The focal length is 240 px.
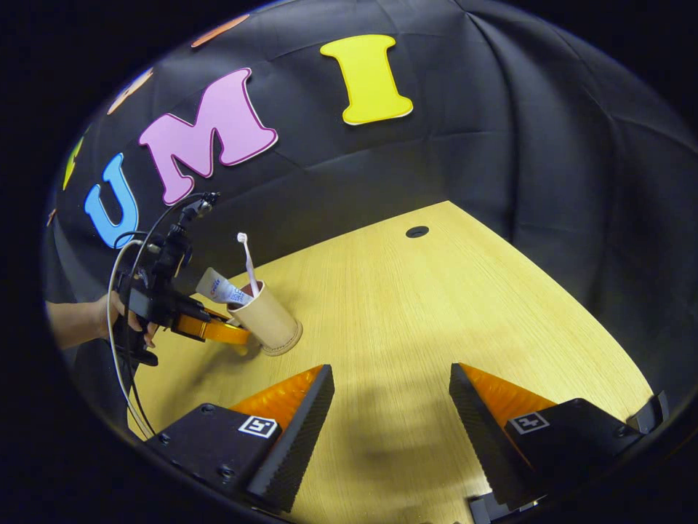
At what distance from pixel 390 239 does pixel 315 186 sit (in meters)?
0.239

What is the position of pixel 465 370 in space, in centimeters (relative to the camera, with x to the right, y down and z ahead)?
(6.9, 7.6, 11.7)

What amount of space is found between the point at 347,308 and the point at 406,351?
144mm

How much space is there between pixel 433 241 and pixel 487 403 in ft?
1.407

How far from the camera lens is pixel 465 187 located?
562 mm

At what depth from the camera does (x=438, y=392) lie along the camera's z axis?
0.661ft

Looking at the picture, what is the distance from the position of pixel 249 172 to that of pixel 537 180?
2.302ft

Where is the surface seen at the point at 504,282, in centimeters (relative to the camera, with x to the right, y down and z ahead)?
(22.8, 3.4, 29.4)

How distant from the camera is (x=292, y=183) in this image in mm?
546

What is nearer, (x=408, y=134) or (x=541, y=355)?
(x=541, y=355)

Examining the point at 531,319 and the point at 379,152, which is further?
the point at 379,152

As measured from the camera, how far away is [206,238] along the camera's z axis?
0.612m

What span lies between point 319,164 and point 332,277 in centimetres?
30.7

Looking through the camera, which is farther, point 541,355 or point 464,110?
point 464,110

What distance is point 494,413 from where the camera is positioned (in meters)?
0.068

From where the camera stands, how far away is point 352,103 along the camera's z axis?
424 mm

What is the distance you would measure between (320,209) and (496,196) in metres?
0.482

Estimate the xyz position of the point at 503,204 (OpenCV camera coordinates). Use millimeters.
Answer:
(416, -184, 529)

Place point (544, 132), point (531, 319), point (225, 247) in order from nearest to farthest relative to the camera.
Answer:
point (531, 319)
point (544, 132)
point (225, 247)

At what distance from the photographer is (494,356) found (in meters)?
0.207

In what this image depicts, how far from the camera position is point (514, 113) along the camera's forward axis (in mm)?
351

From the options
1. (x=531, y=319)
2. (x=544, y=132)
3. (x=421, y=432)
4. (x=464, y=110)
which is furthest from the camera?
(x=464, y=110)

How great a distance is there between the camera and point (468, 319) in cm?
27.0
